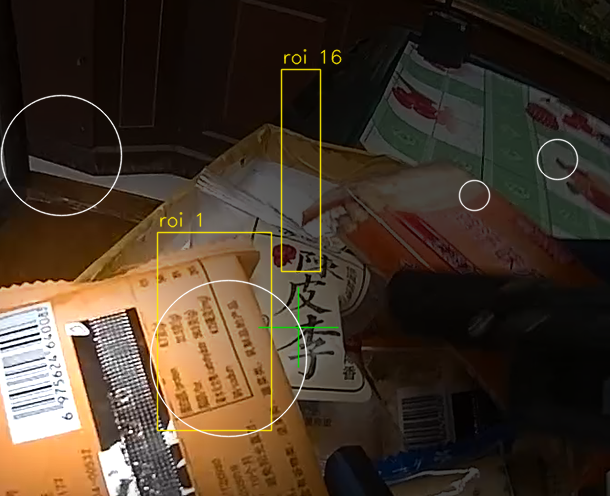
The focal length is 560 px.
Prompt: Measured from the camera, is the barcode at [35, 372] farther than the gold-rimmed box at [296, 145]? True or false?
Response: false

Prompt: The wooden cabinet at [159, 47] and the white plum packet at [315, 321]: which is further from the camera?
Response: the wooden cabinet

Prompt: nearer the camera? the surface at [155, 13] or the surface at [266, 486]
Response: the surface at [266, 486]

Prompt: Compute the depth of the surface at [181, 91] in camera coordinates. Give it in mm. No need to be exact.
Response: 1497 mm

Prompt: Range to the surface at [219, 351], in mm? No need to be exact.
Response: 116 mm

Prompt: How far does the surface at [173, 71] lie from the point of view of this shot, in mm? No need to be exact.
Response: 1457 mm

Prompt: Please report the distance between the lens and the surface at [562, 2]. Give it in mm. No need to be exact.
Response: 1189 mm

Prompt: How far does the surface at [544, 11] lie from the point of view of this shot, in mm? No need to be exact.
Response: 1207 mm

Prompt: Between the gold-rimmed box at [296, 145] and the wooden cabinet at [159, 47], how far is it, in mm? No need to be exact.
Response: 1259 mm

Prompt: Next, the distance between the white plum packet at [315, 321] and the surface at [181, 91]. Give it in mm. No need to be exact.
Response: 1463 mm

